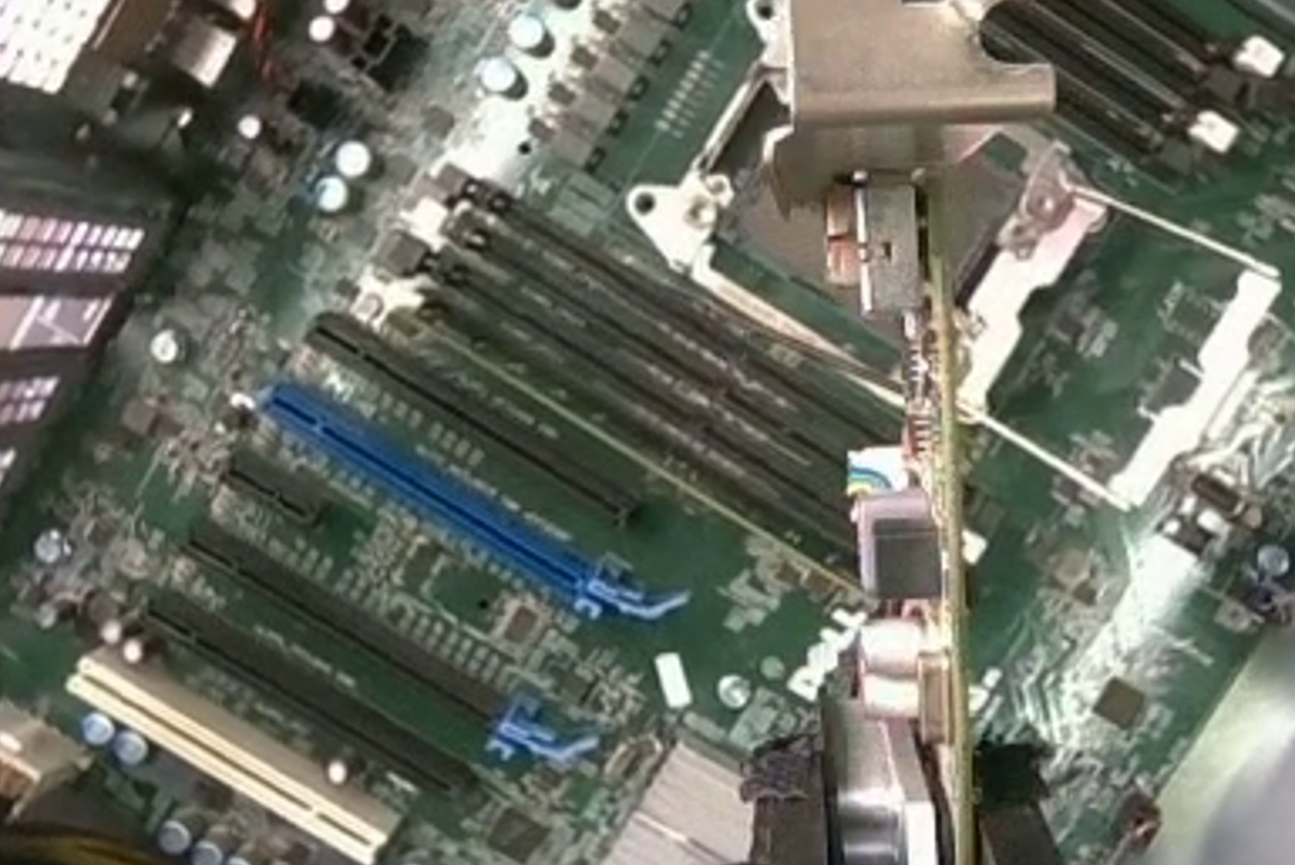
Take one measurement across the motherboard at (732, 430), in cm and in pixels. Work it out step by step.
True size ≈ 29.4 cm
Opposite edges: (194, 107), (1207, 715)
Apparent size = sqrt((1207 - 194)^2 + (715 - 107)^2) = 1181 px
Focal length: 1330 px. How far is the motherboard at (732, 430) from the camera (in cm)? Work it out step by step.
Depth = focal length * true size / apparent size = 1330 * 29.4 / 1181 = 33.1 cm
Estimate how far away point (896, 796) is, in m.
0.138
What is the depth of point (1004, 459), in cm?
33.3
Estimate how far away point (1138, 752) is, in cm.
33.9
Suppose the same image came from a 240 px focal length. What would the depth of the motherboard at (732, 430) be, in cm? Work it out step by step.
Depth = focal length * true size / apparent size = 240 * 29.4 / 1181 = 6.0 cm
